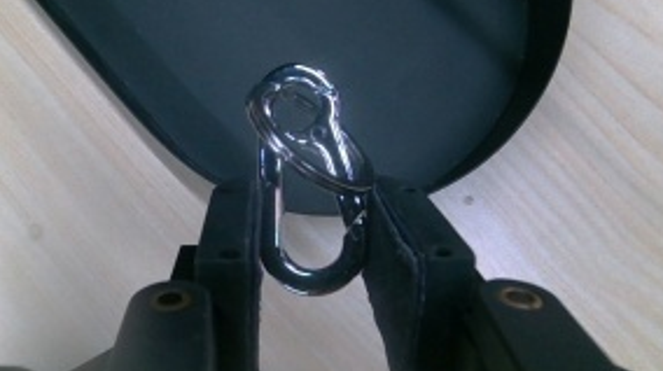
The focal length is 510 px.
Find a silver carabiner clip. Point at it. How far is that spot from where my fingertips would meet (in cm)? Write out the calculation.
Where the fingertips would meet: pixel (307, 218), depth ≈ 11.2 cm
Silver carabiner clip: pixel (313, 148), depth ≈ 10.9 cm
Ahead = object depth - fingertip depth = 10.9 - 11.2 = -0.3 cm
Right of the fingertips ≈ 0.1 cm
Down from the fingertips ≈ -1.5 cm
Straight-line distance = √(ahead² + right² + down²) = √((-0.3)² + 0.1² + (-1.5)²) = 1.5 cm
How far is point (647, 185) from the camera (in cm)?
18.3
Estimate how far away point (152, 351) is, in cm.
6.1
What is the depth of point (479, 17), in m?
0.19
